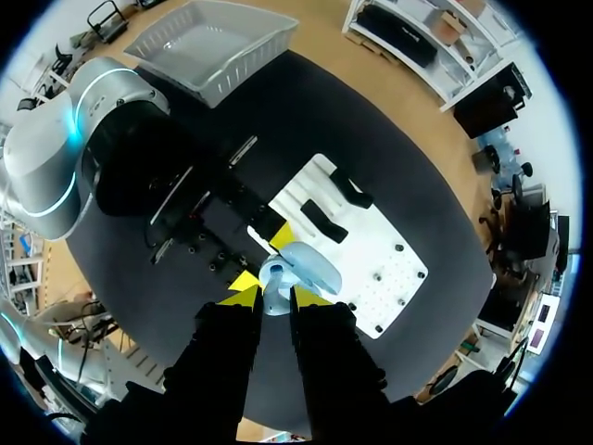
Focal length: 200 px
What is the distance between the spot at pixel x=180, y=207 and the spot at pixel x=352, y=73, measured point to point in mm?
1525
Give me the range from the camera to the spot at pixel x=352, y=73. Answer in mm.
1088
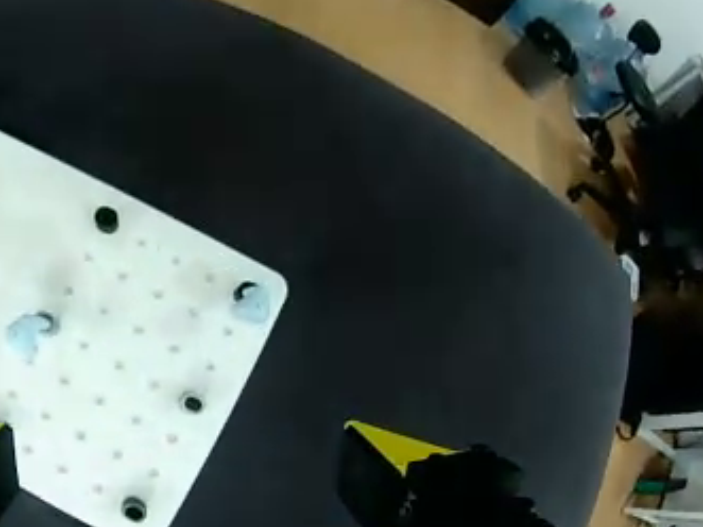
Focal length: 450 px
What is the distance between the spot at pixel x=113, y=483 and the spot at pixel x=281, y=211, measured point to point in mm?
171
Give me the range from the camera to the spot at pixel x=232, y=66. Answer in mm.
267
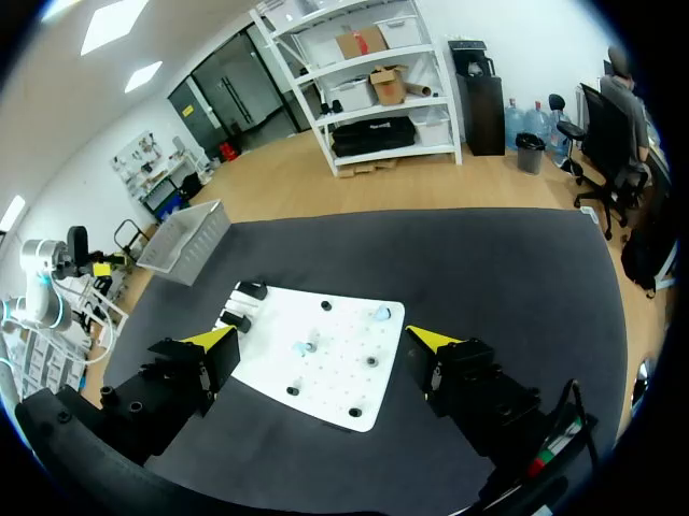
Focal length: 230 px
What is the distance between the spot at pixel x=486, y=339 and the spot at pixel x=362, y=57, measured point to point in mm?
1730
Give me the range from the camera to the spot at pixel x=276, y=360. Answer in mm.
274
